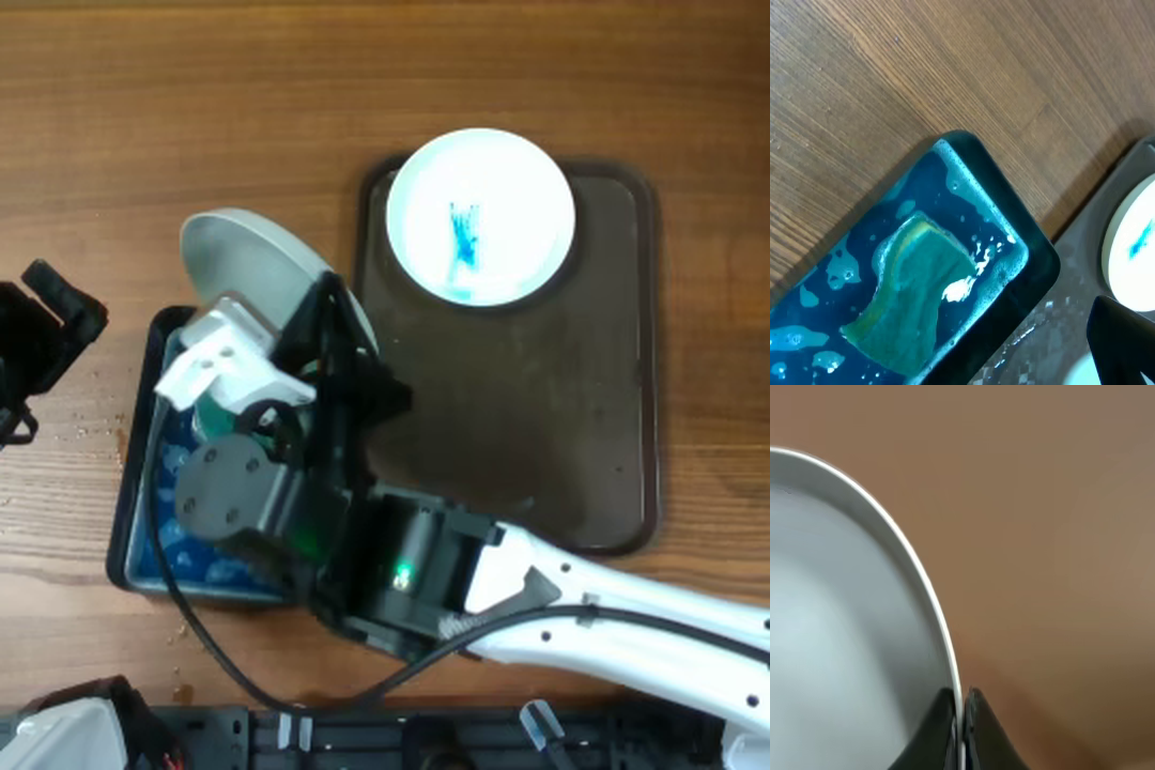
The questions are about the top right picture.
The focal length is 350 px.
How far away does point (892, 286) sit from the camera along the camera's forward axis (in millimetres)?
263

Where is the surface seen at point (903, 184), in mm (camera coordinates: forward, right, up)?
(275, -48, 6)

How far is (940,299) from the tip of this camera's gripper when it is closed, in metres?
0.20

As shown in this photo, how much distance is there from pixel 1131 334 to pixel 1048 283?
280mm

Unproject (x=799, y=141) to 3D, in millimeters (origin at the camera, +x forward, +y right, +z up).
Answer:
(231, -115, 36)

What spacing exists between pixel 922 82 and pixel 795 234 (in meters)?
0.15

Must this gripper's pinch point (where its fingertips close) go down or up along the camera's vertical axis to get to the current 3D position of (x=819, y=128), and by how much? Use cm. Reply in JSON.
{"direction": "up", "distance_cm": 8.0}

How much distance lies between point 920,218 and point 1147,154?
0.934 ft

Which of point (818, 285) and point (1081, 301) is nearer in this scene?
point (818, 285)

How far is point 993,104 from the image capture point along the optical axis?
0.31 m

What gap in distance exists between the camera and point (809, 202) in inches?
9.58

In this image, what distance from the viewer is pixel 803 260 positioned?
0.818ft

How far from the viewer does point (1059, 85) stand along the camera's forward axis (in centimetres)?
33.8

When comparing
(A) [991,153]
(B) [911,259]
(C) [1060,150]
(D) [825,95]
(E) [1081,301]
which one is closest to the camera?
(D) [825,95]

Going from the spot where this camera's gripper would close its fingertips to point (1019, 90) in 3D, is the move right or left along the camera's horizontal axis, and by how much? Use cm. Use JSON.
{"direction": "right", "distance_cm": 6.3}

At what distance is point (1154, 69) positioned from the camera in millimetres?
401

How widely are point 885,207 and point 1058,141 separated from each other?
0.18m

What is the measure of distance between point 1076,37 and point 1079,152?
0.357 ft

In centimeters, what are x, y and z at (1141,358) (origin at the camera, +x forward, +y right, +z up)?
(8.0, 3.8, -3.6)

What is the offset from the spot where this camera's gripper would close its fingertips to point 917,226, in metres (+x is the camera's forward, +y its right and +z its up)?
(0.174, -0.021, 0.008)

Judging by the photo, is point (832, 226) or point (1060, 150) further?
point (1060, 150)

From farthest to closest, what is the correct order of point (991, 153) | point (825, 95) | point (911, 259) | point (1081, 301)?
point (1081, 301) → point (991, 153) → point (911, 259) → point (825, 95)

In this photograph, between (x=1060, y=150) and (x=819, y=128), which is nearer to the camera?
(x=819, y=128)

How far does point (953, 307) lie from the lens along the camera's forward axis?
1.058 feet

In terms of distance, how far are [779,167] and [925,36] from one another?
0.479 feet

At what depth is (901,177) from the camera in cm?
27.5

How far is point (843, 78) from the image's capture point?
23.8 cm
